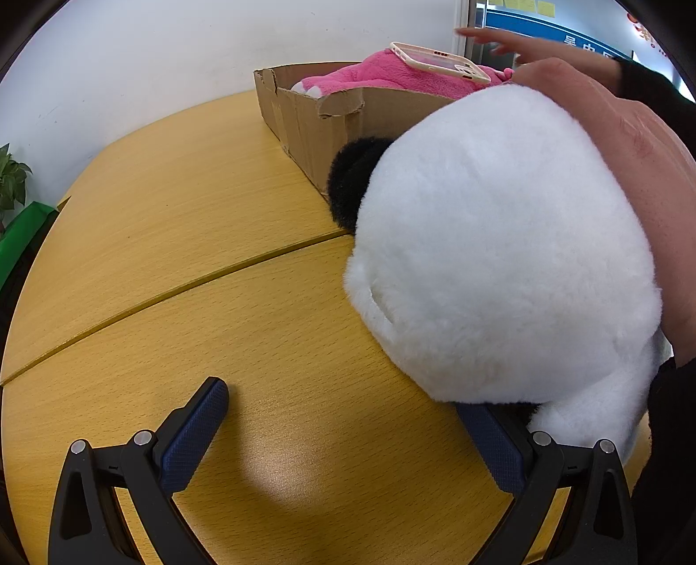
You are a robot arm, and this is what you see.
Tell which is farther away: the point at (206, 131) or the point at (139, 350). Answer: The point at (206, 131)
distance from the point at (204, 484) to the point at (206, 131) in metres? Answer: 0.466 metres
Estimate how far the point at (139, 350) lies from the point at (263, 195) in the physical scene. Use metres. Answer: 0.150 metres
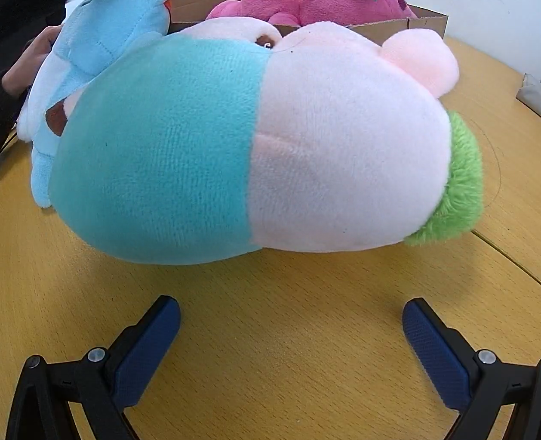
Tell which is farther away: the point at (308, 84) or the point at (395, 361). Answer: The point at (395, 361)
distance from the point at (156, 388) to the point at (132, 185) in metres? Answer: 0.084 metres
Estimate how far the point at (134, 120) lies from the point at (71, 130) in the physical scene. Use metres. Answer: 0.030 metres
